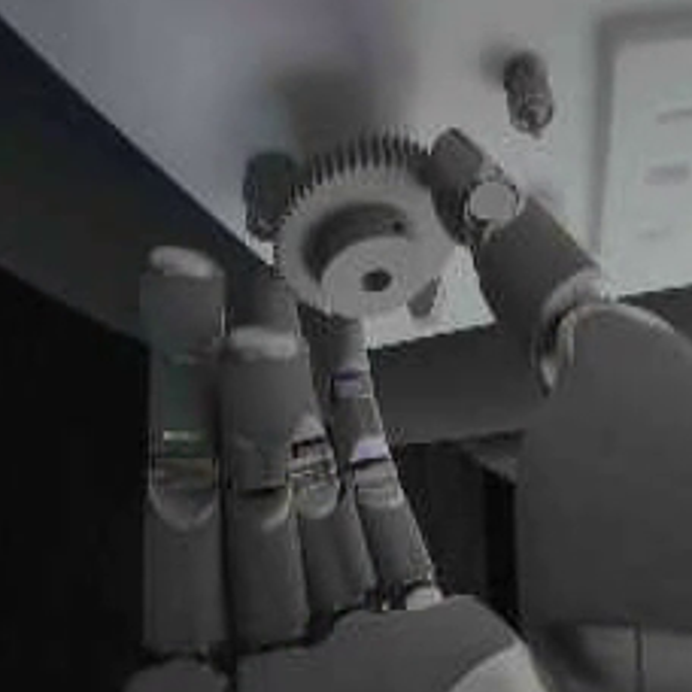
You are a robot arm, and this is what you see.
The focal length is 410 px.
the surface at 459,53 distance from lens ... 10.4 cm.
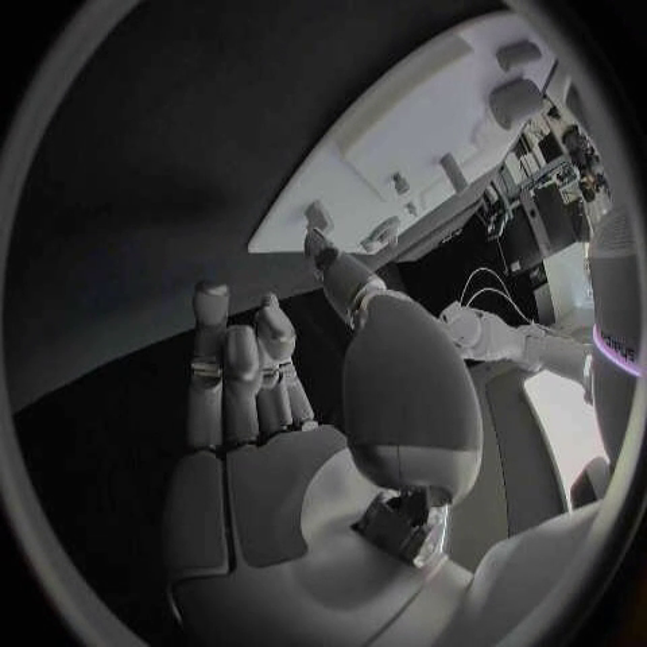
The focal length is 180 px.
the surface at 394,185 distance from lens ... 15.1 cm.
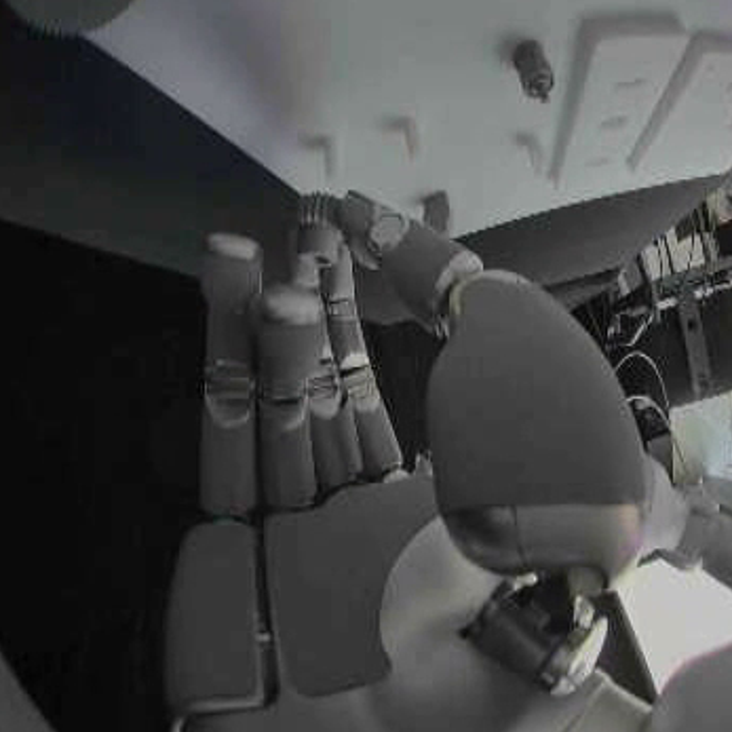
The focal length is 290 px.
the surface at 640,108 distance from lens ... 7.5 cm.
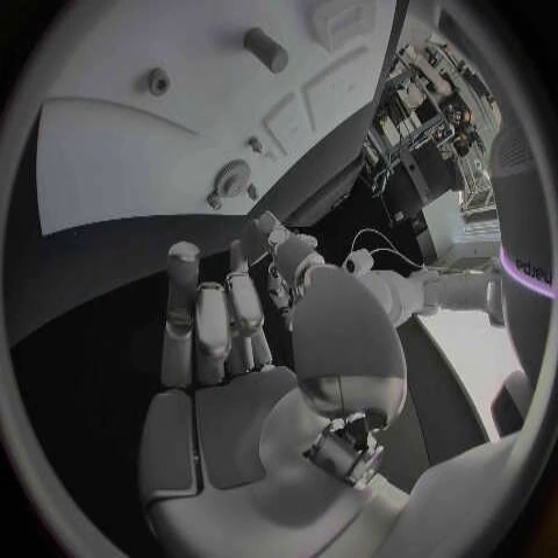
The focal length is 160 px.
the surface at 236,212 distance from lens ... 33.8 cm.
